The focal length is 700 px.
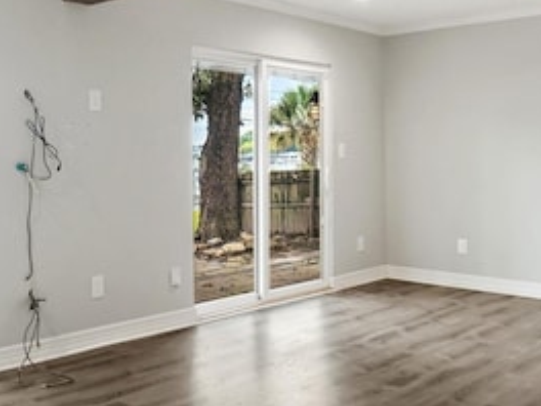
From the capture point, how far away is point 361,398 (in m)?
3.73

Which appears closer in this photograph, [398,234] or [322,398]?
[322,398]

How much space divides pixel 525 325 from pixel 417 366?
1495 mm

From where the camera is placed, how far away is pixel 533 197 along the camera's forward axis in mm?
6564

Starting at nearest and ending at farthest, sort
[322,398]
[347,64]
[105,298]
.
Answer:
[322,398]
[105,298]
[347,64]

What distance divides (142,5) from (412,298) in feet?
11.4

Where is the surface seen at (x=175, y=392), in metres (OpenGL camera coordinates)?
(-0.52, -1.01, -3.73)

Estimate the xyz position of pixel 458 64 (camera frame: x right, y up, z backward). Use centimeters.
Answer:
(176, 133, -693)

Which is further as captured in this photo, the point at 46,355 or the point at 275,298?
the point at 275,298

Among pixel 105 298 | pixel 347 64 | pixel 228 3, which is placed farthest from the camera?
pixel 347 64

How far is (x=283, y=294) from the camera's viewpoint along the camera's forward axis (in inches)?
245

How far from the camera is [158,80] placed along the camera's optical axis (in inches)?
197

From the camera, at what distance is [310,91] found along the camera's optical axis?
21.6 ft

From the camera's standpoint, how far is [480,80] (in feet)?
22.3

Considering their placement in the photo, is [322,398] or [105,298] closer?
[322,398]

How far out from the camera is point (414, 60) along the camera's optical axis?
7.23 meters

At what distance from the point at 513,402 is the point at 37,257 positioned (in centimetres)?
280

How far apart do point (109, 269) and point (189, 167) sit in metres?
1.02

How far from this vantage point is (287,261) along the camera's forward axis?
645 centimetres

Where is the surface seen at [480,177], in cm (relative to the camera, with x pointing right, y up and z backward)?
(195, 25, -687)

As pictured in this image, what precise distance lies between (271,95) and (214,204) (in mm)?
1116

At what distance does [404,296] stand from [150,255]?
2.59m

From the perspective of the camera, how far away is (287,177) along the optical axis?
6397 millimetres
